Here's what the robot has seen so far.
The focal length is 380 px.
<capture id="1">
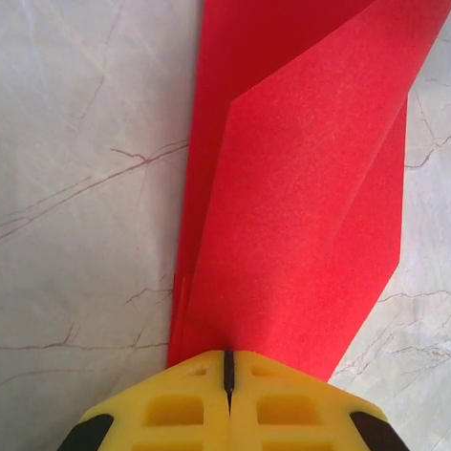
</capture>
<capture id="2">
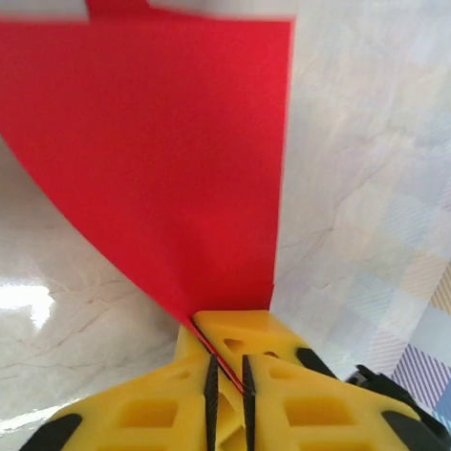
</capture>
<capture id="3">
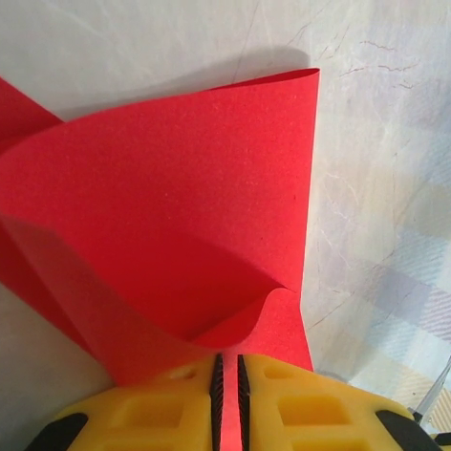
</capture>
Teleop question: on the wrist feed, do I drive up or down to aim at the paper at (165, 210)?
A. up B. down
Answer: A
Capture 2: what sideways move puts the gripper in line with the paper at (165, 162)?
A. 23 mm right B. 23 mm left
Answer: B
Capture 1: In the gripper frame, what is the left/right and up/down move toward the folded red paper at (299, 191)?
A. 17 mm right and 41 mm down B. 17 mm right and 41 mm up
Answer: B
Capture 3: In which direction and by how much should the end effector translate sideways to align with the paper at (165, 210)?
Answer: 12 mm left
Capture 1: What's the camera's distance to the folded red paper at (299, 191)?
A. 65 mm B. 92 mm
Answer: B
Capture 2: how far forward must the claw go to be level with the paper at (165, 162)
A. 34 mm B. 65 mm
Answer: B
